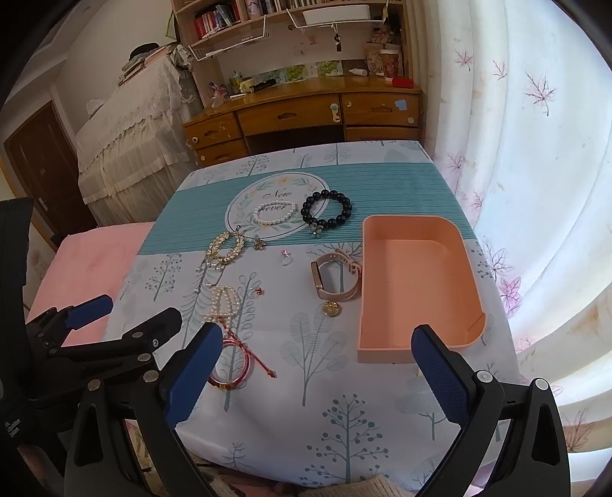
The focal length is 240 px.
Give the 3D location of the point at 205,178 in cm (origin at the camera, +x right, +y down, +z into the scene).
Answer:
(-30.6, -23.4, 57.0)

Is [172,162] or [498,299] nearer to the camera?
[498,299]

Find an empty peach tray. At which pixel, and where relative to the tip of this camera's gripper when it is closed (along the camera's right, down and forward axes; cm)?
[416,283], offset (12.6, -1.1, 14.7)

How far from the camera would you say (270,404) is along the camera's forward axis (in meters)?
0.217

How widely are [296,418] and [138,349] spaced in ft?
0.586

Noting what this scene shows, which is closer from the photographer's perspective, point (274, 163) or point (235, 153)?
point (274, 163)

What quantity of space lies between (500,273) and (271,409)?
499mm

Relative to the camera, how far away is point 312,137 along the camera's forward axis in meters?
0.992

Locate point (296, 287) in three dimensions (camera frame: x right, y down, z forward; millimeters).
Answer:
(-25, 33, 306)

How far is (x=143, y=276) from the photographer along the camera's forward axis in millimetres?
378

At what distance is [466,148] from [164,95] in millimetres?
1494

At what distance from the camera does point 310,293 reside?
0.297m

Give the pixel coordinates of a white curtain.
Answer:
(536, 152)

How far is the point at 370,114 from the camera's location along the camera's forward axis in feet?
2.772

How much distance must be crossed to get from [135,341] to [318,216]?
333 mm

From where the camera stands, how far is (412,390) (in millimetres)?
202

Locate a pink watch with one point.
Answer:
[337, 278]

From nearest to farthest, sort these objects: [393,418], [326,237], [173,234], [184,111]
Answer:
[393,418], [326,237], [173,234], [184,111]

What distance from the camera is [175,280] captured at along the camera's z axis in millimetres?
354

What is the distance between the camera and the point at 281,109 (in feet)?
2.919

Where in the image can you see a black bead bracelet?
(346, 208)

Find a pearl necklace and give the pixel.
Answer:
[222, 301]

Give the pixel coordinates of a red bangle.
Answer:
[229,384]
